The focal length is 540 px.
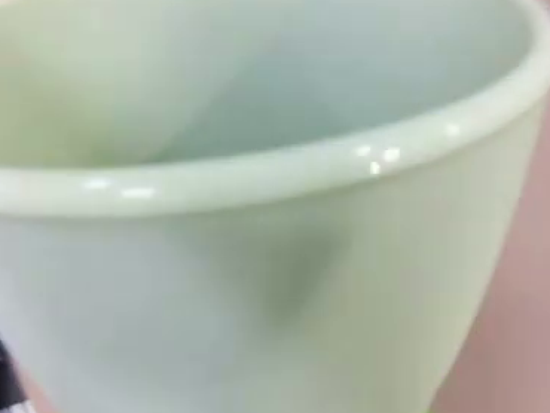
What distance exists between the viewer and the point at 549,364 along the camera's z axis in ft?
1.223

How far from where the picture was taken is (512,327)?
1.244ft

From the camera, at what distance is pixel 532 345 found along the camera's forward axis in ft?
1.233

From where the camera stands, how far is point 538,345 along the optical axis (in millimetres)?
375

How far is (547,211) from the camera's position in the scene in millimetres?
380

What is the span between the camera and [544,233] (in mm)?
379

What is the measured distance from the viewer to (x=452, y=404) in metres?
0.383

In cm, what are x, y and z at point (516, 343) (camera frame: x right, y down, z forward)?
(18.7, 10.3, 37.8)

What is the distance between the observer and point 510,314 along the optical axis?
1.248ft

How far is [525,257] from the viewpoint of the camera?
381mm
